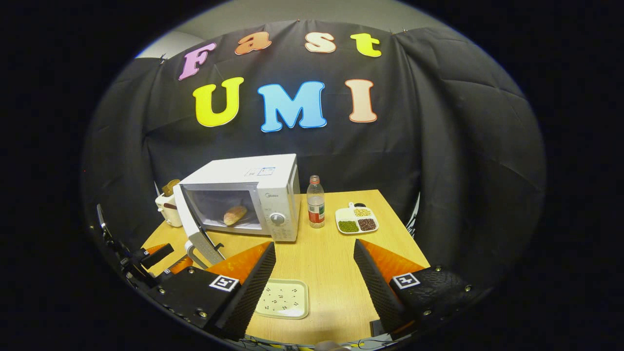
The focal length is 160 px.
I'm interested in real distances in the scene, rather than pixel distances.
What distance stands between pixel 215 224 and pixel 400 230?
27.13 inches

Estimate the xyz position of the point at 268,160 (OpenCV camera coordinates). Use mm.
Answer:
(-171, -81, 576)

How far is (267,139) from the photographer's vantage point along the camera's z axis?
2.552 ft

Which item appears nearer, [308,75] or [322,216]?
[322,216]

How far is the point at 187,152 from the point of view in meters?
0.697

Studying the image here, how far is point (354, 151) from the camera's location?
81.8cm

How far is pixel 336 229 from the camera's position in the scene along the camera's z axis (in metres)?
0.541

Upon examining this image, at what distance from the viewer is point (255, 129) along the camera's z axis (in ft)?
2.459

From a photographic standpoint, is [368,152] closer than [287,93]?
No

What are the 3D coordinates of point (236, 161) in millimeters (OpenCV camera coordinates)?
(-318, -84, 592)

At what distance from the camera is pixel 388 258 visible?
3.84 inches

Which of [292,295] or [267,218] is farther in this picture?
[267,218]

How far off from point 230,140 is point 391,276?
910 mm

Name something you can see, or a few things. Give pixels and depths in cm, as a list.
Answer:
- table (337, 258): 41.2 cm

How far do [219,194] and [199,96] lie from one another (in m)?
0.681

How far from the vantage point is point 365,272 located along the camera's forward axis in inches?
3.96

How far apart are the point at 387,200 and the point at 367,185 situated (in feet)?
0.668

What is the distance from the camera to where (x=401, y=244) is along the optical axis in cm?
41.9
